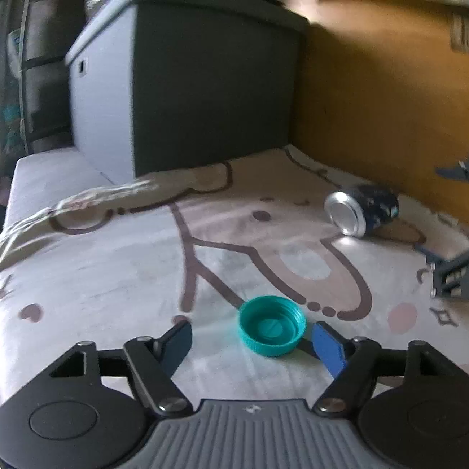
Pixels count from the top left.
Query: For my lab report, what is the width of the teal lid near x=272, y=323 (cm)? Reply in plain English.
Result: For the teal lid near x=272, y=323, the width is 5.0 centimeters.
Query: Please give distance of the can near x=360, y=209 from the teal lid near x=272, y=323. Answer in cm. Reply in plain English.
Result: Taking depth into account, the can near x=360, y=209 and the teal lid near x=272, y=323 are 18.2 centimeters apart.
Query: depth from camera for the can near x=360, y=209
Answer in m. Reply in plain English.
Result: From the viewpoint of this photo, the can near x=360, y=209 is 0.296 meters away.
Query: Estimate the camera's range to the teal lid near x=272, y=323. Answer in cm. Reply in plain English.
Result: Along the camera's viewing axis, the teal lid near x=272, y=323 is 20.5 centimeters out.
